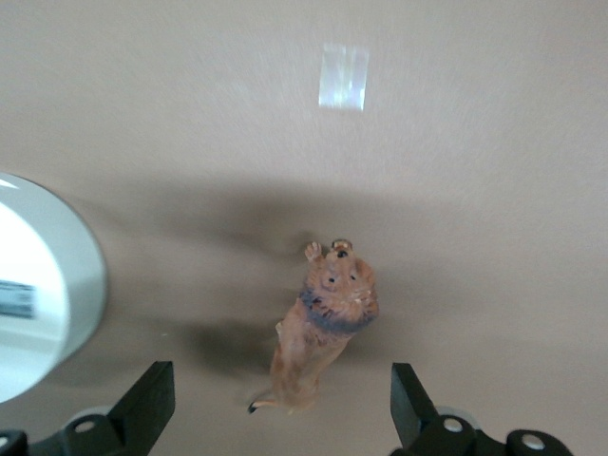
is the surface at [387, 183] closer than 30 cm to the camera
Yes

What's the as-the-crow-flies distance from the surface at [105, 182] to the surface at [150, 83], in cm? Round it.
6 cm

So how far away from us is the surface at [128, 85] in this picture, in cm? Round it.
19 cm

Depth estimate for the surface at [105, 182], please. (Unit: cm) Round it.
20 cm

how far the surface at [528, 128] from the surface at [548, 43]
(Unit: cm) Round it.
4 cm

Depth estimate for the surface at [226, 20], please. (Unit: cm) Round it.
18 cm

